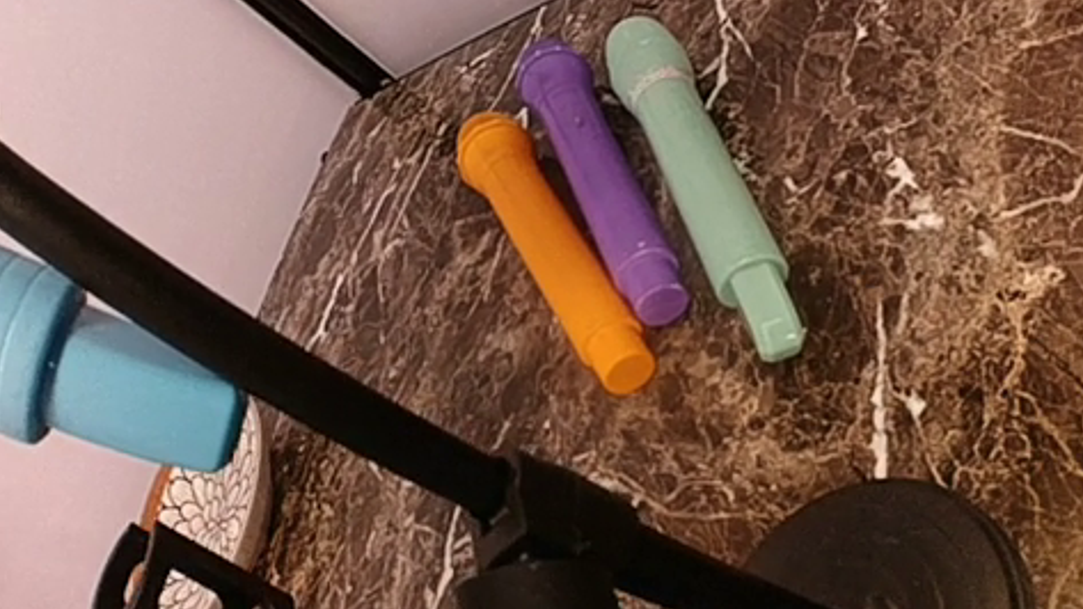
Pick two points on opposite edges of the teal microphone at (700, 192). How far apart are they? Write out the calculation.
True size ≈ 3.1 cm
Edge pixels: (677, 204), (738, 173)
Size in the image = √((738 - 677)² + (204 - 173)²) = 68 px
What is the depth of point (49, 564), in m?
0.497
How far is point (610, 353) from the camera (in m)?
0.338
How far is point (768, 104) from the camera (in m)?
0.392
